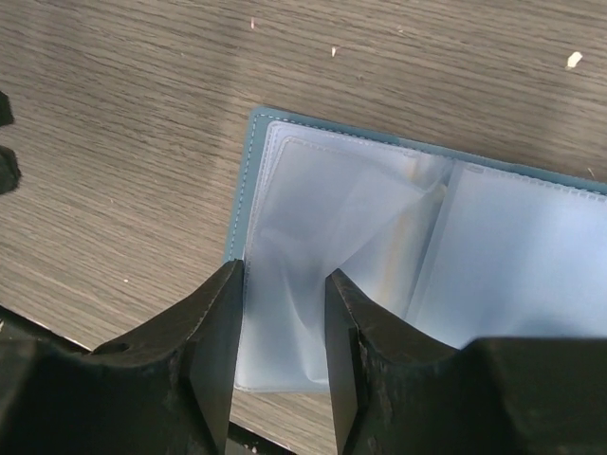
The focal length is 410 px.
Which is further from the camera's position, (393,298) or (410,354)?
(393,298)

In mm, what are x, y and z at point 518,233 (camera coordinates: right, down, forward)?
(74, 2, 143)

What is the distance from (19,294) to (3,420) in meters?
0.230

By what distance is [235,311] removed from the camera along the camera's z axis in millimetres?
130

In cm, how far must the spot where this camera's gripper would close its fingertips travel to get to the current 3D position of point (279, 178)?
3.8

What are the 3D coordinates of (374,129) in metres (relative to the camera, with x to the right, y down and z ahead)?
(0.027, -0.037, 0.157)

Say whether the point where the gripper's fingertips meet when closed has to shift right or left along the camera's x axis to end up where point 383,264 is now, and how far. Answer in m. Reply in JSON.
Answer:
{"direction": "right", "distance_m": 0.039}

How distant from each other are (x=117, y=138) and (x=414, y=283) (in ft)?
0.473

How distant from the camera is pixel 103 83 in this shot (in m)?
0.181

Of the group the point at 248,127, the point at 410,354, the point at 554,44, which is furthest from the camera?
the point at 248,127

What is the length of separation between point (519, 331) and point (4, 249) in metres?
0.248

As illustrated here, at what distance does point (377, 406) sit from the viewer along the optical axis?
60 millimetres

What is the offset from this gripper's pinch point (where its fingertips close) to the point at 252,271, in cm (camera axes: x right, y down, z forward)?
(-1.1, 0.0, 0.8)

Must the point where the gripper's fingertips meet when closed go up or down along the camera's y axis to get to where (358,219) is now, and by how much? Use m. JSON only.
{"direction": "up", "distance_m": 0.020}

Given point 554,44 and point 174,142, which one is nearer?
point 554,44

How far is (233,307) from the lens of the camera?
0.121 meters

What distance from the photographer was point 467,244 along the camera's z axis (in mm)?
148

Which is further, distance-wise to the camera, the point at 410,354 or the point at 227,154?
the point at 227,154

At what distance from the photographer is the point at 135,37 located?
0.173 meters

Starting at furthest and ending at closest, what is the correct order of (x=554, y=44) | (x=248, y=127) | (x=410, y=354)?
1. (x=248, y=127)
2. (x=554, y=44)
3. (x=410, y=354)

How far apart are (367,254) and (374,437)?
9.1 cm

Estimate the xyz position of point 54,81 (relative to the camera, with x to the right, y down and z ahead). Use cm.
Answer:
(-11.7, -6.8, 18.7)

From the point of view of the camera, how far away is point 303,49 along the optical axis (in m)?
0.158

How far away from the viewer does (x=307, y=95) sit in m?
0.160

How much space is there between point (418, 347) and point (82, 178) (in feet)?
0.587

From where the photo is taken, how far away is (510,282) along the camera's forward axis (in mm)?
146
